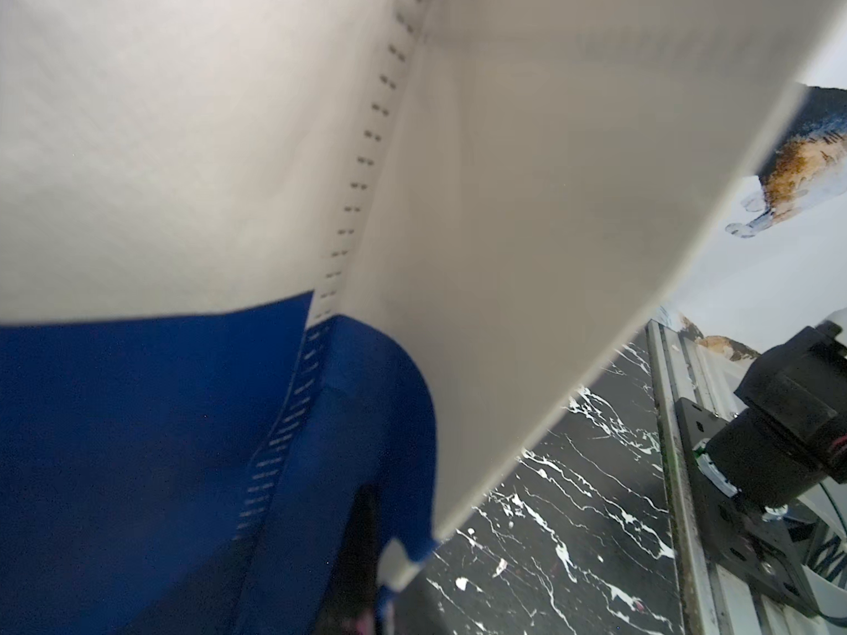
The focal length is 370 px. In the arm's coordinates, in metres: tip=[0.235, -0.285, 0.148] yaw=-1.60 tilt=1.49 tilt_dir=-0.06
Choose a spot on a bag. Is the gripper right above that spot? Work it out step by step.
Bag: at (203, 202)
Spot straight below the gripper: below the picture
Error right in the picture ≈ -0.044 m
Error up in the picture ≈ -0.004 m
Picture right, in the arm's axes = (cos(yaw), sin(yaw)) = (cos(-1.60), sin(-1.60)) = (-0.029, -1.000)
Picture up, in the arm's axes = (-sin(yaw), cos(yaw)) = (1.000, -0.029)
Move = error right · picture right + error up · picture up = -0.044 · (-0.029, -1.000) + (-0.004) · (1.000, -0.029) = (-0.003, 0.044) m
New position = tip + move = (0.235, -0.285) + (-0.003, 0.044) = (0.232, -0.241) m
Length of the move = √((-0.003)² + 0.044²) = 0.044 m
Lined up (within 0.02 m)? 0.044 ≥ 0.02, so no
